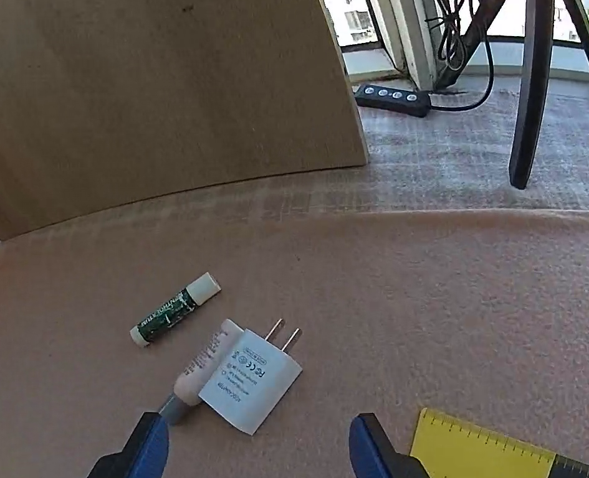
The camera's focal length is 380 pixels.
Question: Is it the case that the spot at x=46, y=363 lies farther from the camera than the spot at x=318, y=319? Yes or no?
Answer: yes

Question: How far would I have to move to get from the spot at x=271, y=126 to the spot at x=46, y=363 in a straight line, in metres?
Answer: 0.281

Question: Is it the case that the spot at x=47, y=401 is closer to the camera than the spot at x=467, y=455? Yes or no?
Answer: no

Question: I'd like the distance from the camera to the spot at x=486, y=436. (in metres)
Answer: 0.150

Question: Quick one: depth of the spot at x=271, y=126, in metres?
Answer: 0.283

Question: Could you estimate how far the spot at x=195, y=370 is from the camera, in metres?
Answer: 0.205

